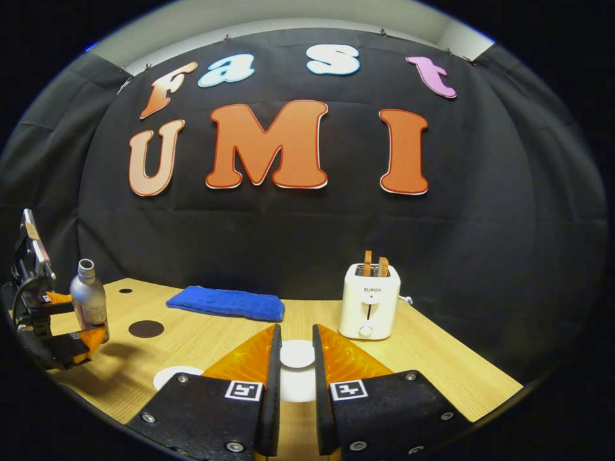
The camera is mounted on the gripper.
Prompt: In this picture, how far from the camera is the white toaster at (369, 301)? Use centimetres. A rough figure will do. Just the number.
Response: 38

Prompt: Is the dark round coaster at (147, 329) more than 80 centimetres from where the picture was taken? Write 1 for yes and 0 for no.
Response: 0

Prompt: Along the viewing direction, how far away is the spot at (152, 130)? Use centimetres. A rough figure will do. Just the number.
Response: 56

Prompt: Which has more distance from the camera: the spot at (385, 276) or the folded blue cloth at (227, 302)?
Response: folded blue cloth at (227, 302)

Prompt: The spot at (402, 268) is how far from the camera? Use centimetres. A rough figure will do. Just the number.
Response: 59

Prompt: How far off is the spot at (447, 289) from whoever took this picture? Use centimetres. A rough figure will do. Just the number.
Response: 55

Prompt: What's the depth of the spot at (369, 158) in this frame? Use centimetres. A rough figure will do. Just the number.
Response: 54

